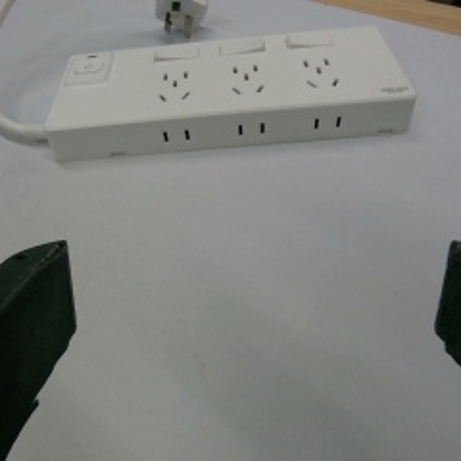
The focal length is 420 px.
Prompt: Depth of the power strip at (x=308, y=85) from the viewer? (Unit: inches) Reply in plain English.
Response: The power strip at (x=308, y=85) is at a depth of 9.6 in.

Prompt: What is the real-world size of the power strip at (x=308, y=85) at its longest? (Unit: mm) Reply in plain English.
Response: Lengthwise, the power strip at (x=308, y=85) comes in at around 208 mm.

